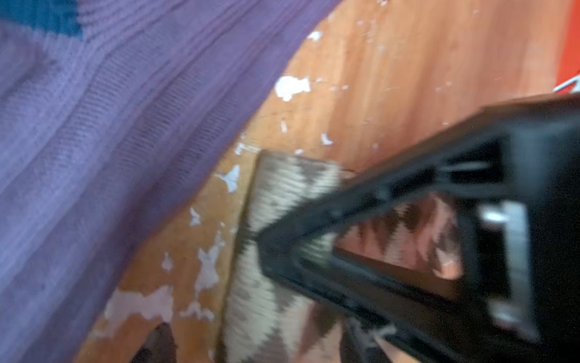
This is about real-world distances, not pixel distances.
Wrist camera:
Question: need distance pixel column 277, row 222 to pixel column 563, row 13
Use a full sentence.
Answer: Pixel column 563, row 13 lies at a distance from pixel column 277, row 222 of about 55cm.

Question: Could you estimate how far pixel column 520, row 162 is from the camera? Use a full sentence.
Answer: The distance from the camera to pixel column 520, row 162 is 7cm.

Question: How far off is pixel column 520, row 162 from pixel column 117, row 236? Use a full sentence.
Answer: The direct distance between pixel column 117, row 236 and pixel column 520, row 162 works out to 9cm.

